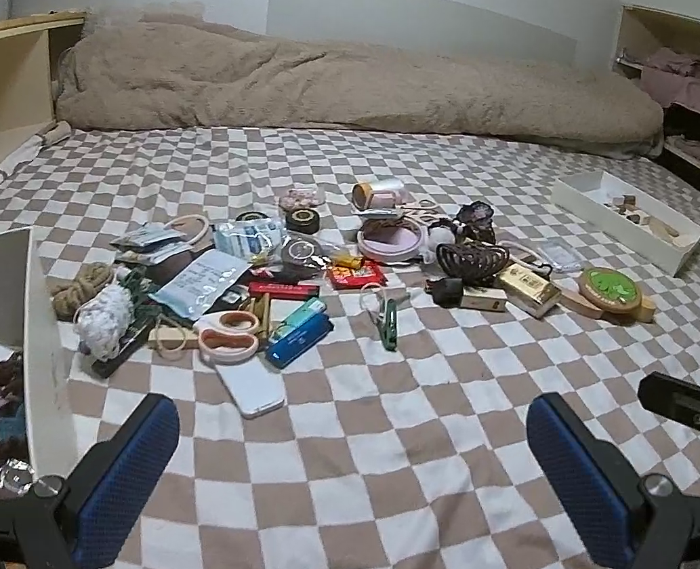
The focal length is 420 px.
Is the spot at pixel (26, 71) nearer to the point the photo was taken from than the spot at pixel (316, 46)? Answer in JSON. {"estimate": true}
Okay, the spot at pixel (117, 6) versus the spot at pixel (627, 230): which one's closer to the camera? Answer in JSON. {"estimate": "spot at pixel (627, 230)"}
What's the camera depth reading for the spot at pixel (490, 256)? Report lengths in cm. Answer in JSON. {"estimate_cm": 47.6}
